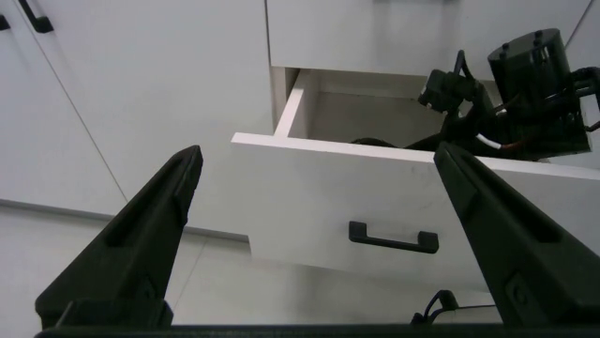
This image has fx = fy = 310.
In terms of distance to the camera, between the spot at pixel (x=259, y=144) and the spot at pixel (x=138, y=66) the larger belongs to the spot at pixel (x=138, y=66).
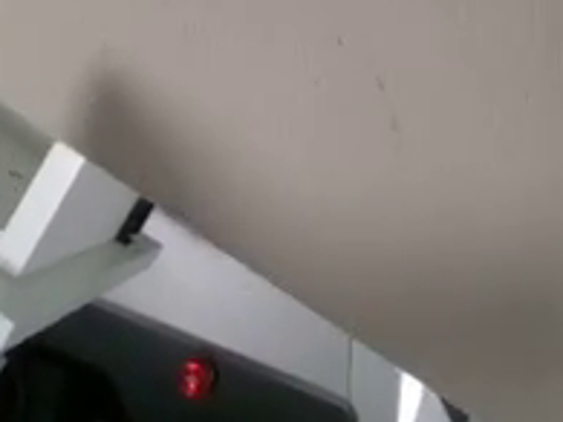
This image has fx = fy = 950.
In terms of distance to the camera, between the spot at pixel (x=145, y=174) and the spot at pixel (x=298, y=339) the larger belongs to the spot at pixel (x=298, y=339).
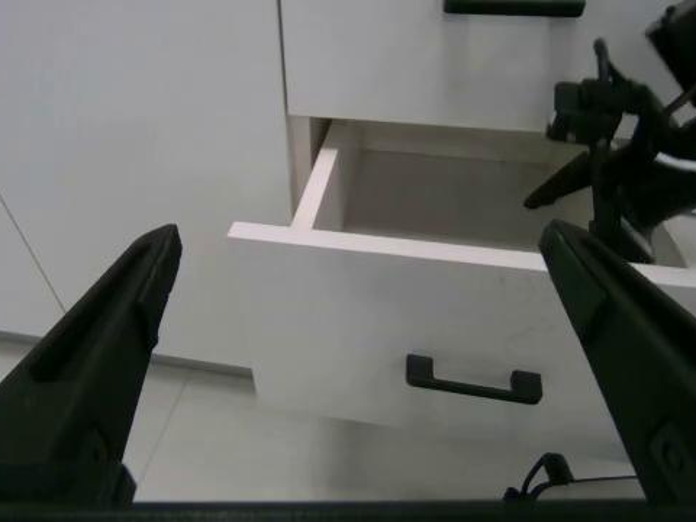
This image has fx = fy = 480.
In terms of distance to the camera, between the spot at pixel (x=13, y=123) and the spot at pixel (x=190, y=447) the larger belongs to the spot at pixel (x=190, y=447).
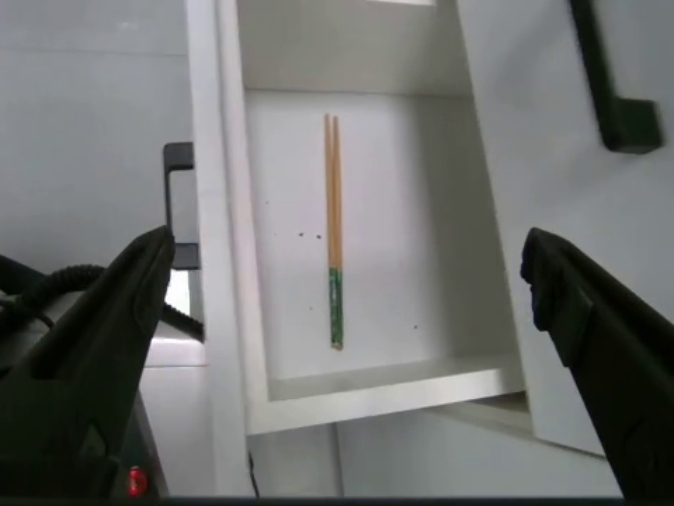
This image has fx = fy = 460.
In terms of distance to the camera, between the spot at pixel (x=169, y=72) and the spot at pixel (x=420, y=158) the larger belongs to the spot at pixel (x=169, y=72).
